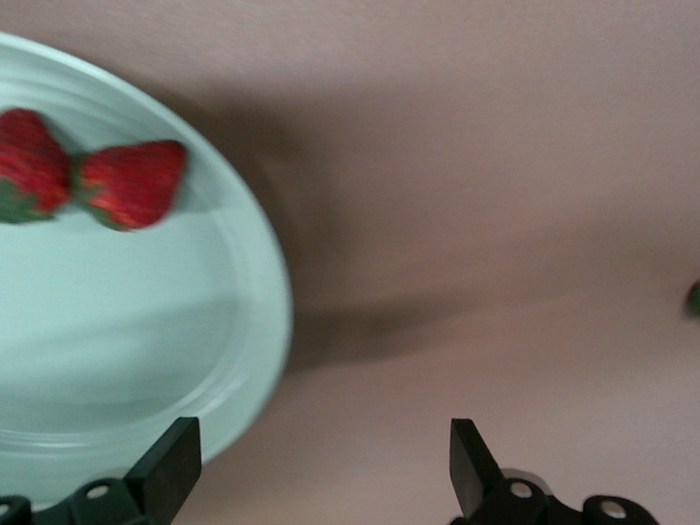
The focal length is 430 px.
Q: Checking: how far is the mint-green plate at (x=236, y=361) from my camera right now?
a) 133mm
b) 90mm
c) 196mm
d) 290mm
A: c
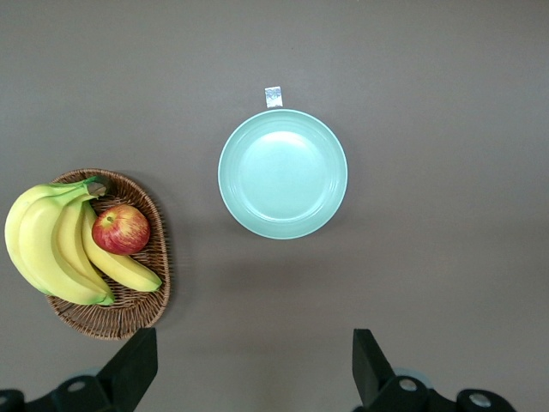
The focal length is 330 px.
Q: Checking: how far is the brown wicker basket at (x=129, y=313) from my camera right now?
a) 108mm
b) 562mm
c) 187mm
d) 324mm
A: b
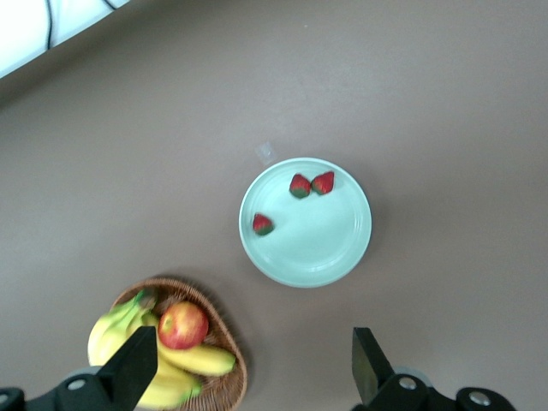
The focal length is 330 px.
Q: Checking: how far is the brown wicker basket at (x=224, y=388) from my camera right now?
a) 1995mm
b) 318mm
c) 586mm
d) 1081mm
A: c
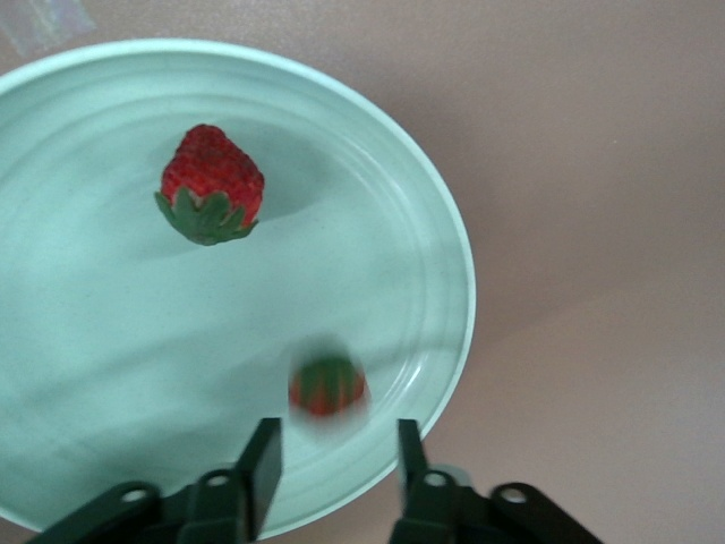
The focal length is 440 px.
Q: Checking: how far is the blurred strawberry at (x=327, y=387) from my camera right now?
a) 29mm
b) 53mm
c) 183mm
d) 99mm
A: c
